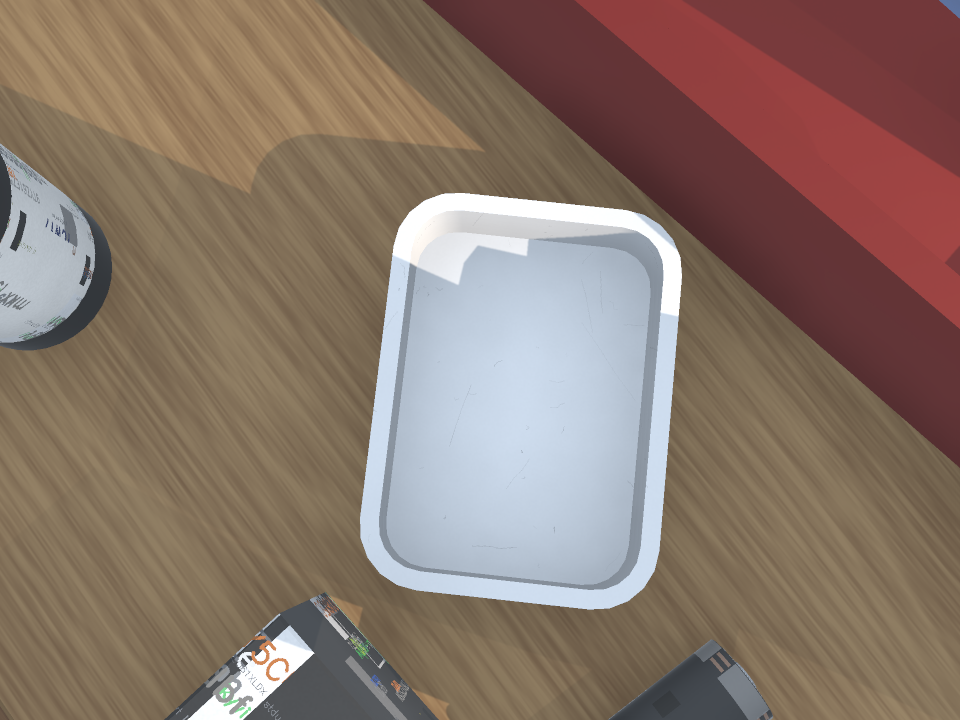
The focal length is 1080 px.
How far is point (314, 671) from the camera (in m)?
0.240
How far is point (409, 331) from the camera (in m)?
0.324
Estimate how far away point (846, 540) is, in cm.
31.8
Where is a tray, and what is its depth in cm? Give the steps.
Pixel: (523, 402)
Edges: (502, 599), (546, 202)
Apparent size = √((546 - 502)² + (599 - 202)²) = 399 px
True size ≈ 11.1 cm
Distance = focal length × true size / apparent size = 1080 × 11.1 / 399 = 30.0 cm
